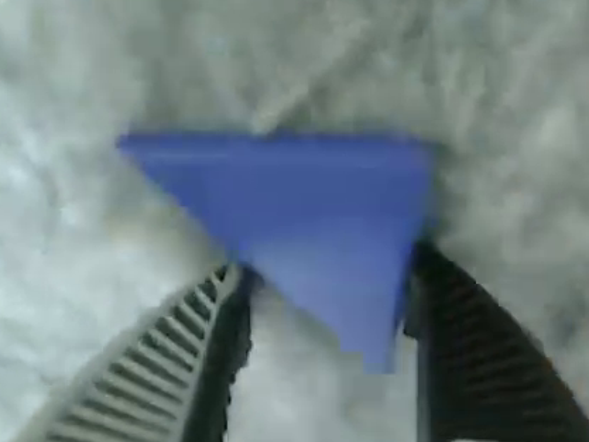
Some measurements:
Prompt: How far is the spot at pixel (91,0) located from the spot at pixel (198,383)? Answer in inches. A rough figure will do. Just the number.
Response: 2

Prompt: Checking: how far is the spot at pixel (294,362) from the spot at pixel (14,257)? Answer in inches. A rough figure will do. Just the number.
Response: 2

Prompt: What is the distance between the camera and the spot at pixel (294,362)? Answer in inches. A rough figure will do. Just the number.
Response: 5

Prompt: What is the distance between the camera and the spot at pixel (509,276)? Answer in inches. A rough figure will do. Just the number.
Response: 5

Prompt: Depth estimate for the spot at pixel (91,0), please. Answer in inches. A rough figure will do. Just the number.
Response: 3

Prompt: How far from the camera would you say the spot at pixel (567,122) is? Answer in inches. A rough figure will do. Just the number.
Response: 4

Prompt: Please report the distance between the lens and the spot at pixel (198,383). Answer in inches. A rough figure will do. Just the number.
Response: 4

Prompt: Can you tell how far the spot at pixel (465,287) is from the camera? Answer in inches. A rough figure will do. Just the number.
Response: 4

